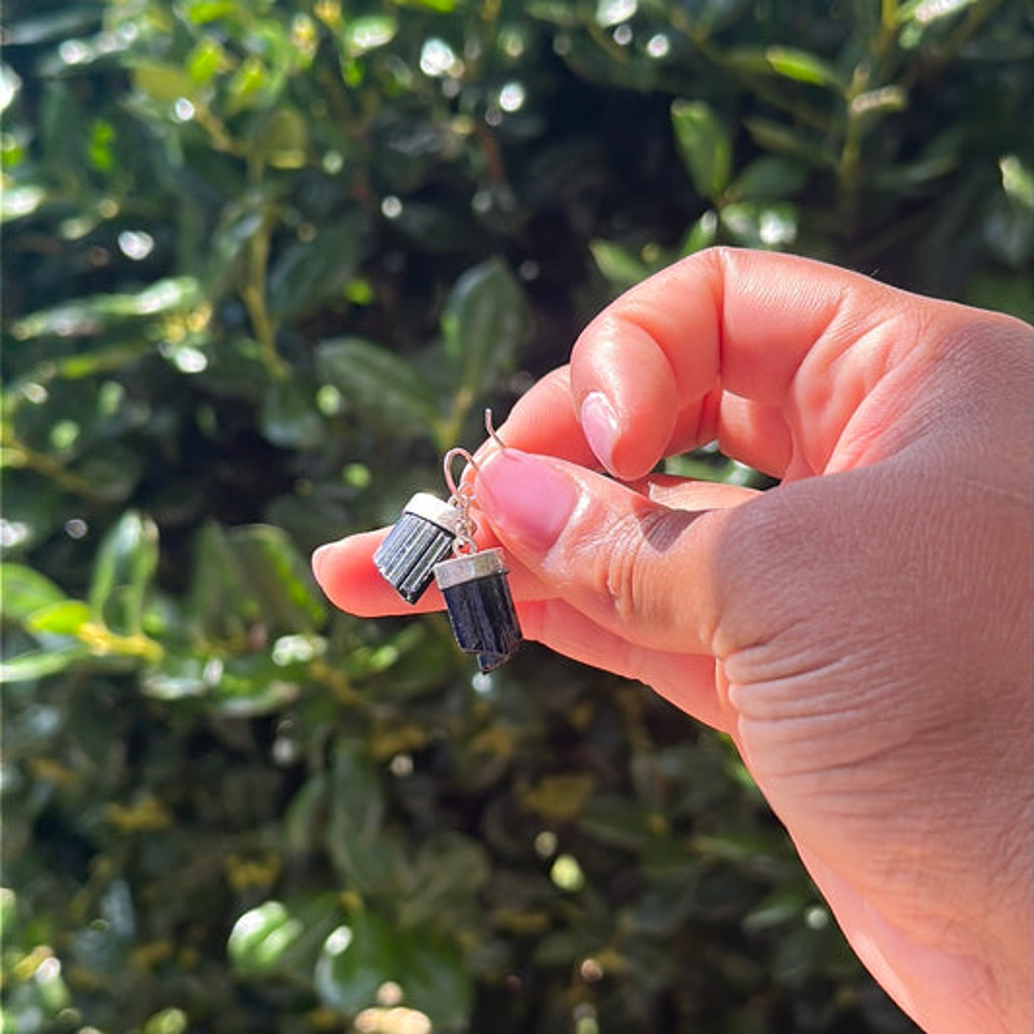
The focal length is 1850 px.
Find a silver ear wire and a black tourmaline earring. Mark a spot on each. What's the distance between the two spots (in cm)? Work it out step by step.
Silver ear wire: pixel (460, 503), depth ≈ 29.0 cm
Black tourmaline earring: pixel (478, 584), depth ≈ 27.1 cm
Gap across the image ≈ 1.2 cm
Depth gap = 29.0 − 27.1 = 1.9 cm
Distance = √(gap across the image² + depth gap²) = √(1.2² + 1.9²) = 2.2 cm
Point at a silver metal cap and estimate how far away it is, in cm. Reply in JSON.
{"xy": [470, 567], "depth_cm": 27.1}
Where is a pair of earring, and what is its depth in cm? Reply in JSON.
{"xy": [456, 571], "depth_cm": 27.1}
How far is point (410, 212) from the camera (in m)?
0.364
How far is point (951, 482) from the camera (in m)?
0.246
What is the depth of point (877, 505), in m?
0.246
